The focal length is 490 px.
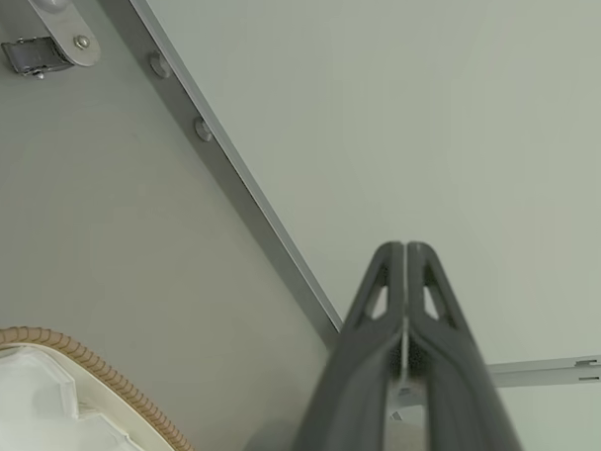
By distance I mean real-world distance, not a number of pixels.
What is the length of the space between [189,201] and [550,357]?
0.642m

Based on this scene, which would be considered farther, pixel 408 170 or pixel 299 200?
pixel 299 200

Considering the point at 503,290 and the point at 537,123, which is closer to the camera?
the point at 537,123

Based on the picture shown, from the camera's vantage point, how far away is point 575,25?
0.459 meters

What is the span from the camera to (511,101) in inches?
20.94

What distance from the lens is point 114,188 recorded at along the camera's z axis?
62.6 cm

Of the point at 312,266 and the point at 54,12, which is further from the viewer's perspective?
the point at 312,266

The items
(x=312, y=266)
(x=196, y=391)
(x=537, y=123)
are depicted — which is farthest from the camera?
(x=312, y=266)

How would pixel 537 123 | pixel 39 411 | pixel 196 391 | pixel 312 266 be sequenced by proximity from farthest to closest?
pixel 312 266, pixel 196 391, pixel 537 123, pixel 39 411

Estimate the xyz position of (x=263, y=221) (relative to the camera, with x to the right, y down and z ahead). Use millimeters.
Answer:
(-59, -8, 861)

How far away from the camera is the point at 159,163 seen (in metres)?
0.694

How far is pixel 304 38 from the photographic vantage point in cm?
57.3

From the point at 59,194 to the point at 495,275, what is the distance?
0.577 m

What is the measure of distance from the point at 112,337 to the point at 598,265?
0.641 m

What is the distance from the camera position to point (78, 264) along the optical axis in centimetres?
57.0

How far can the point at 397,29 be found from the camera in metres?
0.530

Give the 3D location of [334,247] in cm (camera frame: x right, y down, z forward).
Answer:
(5.7, 3.5, 76.3)

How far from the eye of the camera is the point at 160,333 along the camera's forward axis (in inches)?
25.19

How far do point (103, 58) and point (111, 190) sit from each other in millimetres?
170

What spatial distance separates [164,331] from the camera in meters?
0.645

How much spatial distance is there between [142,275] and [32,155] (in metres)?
0.180

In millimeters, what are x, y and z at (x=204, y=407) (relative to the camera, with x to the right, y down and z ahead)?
(-125, 244, 669)

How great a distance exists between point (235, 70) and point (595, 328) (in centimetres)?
66.2
